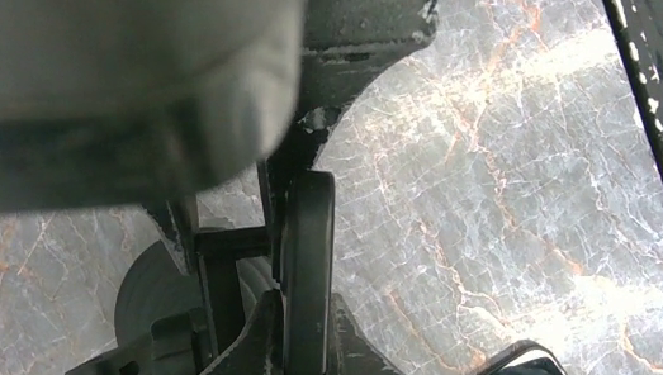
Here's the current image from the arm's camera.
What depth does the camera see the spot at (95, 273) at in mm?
338mm.
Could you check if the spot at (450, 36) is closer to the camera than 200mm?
No.
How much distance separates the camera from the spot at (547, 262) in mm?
328mm.
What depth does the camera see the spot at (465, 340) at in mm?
326mm.
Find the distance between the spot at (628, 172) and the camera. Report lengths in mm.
330mm.
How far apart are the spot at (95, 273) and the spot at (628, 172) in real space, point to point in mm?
330mm.
